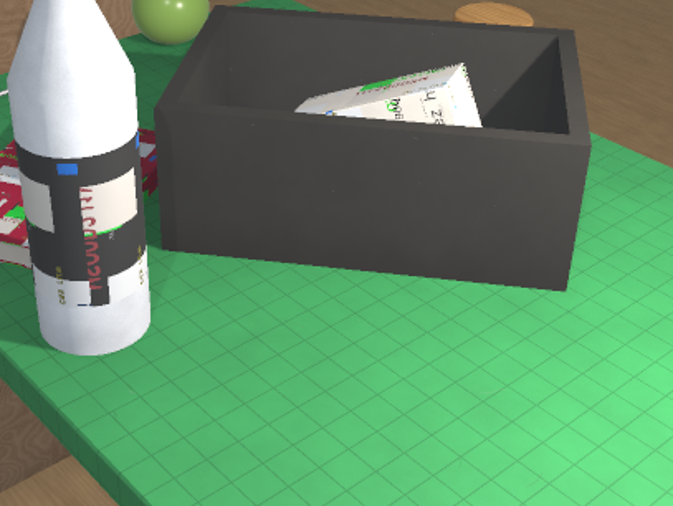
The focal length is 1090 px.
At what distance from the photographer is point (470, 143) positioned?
2.438 ft

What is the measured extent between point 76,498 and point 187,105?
1.10 m

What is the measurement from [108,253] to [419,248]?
232 mm

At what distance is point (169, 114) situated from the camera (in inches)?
29.90

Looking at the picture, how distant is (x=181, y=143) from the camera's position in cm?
77.1

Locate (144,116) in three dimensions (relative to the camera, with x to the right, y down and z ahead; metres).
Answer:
(-0.178, -0.127, 1.005)

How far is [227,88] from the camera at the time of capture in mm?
943

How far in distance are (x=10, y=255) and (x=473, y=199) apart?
0.34m

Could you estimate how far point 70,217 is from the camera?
2.167 feet

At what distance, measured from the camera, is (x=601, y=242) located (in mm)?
857

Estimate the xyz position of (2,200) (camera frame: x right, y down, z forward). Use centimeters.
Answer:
(-26.0, -4.0, 84.0)

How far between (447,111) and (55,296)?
30.3 centimetres

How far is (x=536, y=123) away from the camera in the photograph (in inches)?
36.77

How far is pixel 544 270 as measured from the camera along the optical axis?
0.79 metres
